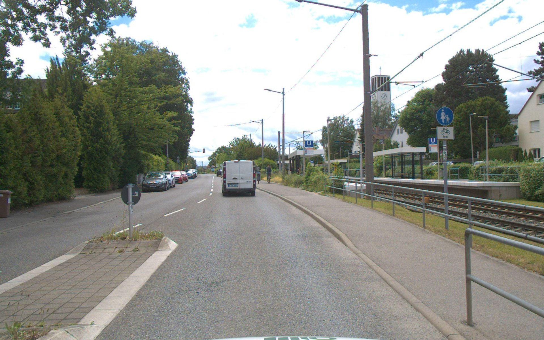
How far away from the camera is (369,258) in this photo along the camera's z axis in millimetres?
7625

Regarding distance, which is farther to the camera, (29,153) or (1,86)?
(1,86)

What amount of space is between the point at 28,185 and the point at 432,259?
704 inches

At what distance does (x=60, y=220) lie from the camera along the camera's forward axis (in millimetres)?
16232

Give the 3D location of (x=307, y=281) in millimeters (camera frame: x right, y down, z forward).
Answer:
(426, 1480, 6214)

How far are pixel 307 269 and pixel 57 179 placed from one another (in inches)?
771

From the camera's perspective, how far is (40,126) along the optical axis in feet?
71.7

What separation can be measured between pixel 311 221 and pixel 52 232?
22.9ft

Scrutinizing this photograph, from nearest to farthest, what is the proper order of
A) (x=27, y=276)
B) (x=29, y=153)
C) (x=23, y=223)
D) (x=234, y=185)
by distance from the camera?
(x=27, y=276) < (x=23, y=223) < (x=29, y=153) < (x=234, y=185)

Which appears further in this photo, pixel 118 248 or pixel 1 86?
pixel 1 86

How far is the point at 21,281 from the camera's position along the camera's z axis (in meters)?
6.40

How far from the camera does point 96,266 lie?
707cm

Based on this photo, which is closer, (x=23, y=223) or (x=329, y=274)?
(x=329, y=274)

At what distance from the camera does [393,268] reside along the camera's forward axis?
687 cm

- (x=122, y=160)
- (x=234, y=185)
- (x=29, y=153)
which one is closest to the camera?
(x=29, y=153)

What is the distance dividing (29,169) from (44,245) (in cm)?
1134

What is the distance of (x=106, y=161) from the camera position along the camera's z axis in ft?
106

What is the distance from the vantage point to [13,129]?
61.1ft

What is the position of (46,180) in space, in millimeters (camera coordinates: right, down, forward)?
(-10842, 598, 21545)

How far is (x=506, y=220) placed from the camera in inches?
638

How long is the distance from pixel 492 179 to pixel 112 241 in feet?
93.0

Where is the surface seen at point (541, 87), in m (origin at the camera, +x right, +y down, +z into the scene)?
(28.77, -8.19, 49.59)

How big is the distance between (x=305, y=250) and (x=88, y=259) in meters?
3.81
